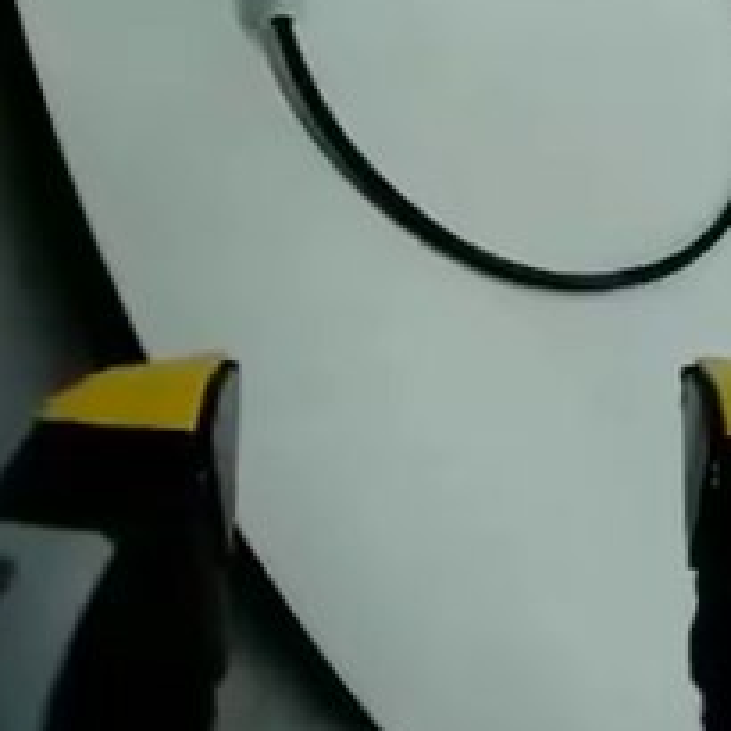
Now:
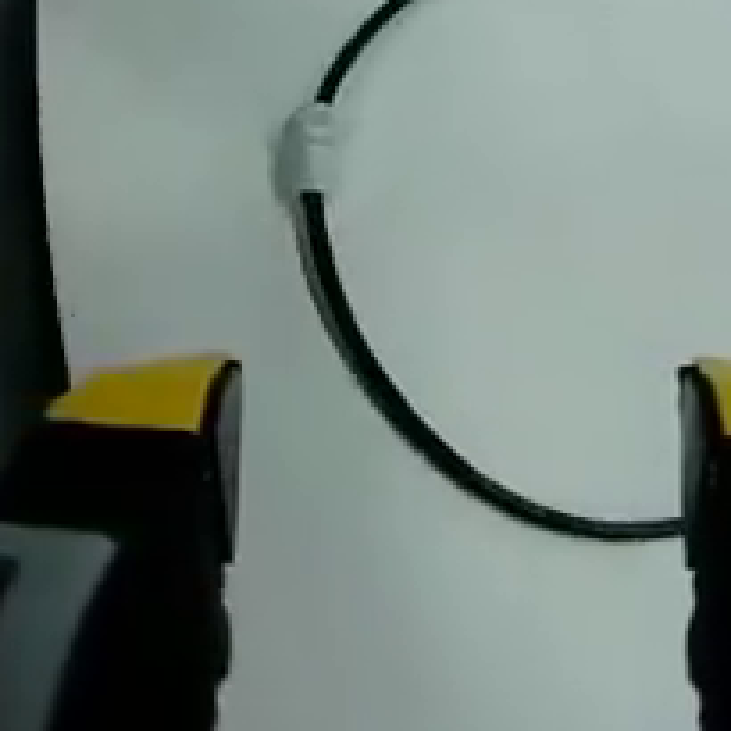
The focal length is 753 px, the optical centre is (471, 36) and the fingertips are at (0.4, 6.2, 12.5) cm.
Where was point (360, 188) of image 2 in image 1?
[319, 15]
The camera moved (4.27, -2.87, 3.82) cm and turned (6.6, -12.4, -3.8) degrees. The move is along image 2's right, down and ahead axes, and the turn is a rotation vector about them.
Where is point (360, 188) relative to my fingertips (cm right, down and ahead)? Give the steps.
Same point in image 1: (319, 15)
Lens distortion: small
Without the rotation = (319, 15) rotated by (-6.6, 12.4, 3.8) degrees = (483, 97)
Shift in x = 483 - 360 = 123 px
Pixels from centre = 483 - 471 = 12 px
Depth = (focal length · move right - pixels from centre · move ahead) / shift = (753 · 4.27 - 12 · 3.82) / 123 = (3215.31 - 45.84) / 123 = 3169.47 / 123 = 25.8 cm
Right of the camera ≈ -3.9 cm
Down from the camera ≈ 5.4 cm
From the fingertips = (right, down, depth) - fingertips = (-3.9, 5.4, 25.8) - (0.4, 6.2, 12.5) = (-4.3, -0.8, 13.3) cm
Would closing now pinch that exact spot? no
